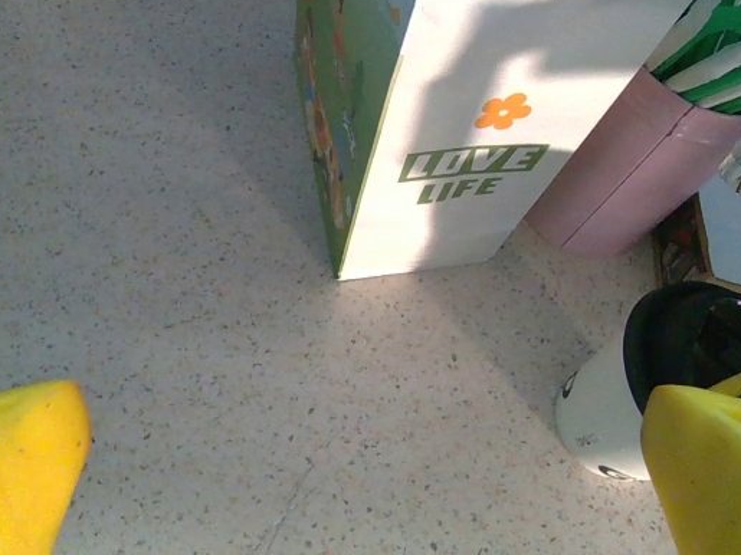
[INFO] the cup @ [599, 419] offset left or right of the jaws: 11.9 centimeters right
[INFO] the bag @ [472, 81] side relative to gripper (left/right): right
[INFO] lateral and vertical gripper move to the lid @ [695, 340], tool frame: 13.9 centimeters right, then 8.2 centimeters down
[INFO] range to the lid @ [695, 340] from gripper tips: 20.0 centimeters
